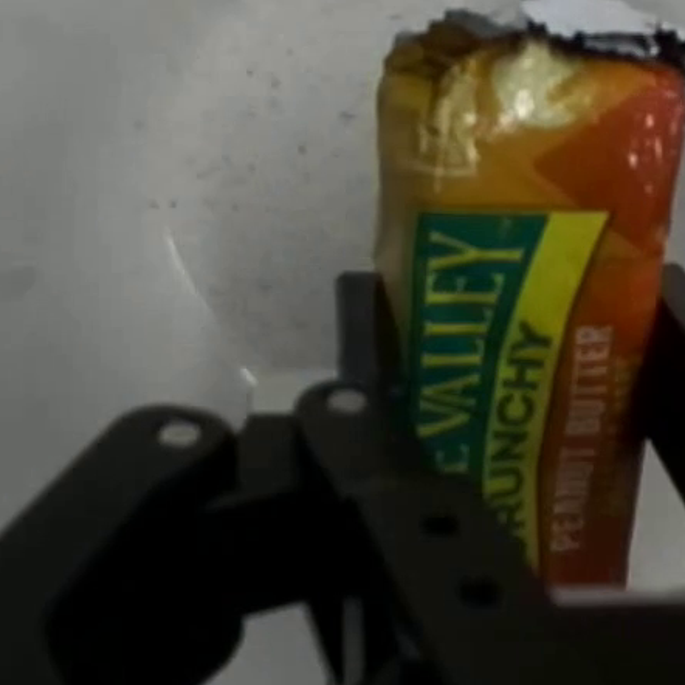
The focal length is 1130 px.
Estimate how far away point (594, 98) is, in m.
0.135
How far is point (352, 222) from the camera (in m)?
0.258
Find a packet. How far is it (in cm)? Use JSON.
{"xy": [533, 118], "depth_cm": 13.5}
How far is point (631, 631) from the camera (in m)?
0.091
